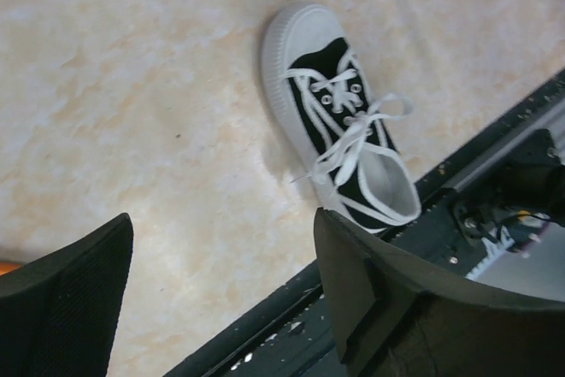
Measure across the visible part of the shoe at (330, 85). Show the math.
True size ≈ 23.7 cm
Edges: (289, 6), (404, 224)
Size in the image = √((404 - 289)² + (224 - 6)²) = 246 px
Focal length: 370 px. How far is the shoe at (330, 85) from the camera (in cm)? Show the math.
Distance = focal length · true size / size in the image = 370 · 23.7 / 246 = 35.6 cm
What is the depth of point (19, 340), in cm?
6.5
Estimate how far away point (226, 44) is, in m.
0.371
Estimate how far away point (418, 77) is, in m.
0.449
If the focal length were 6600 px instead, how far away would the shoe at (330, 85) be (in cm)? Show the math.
Distance = focal length · true size / size in the image = 6600 · 23.7 / 246 = 635.9 cm
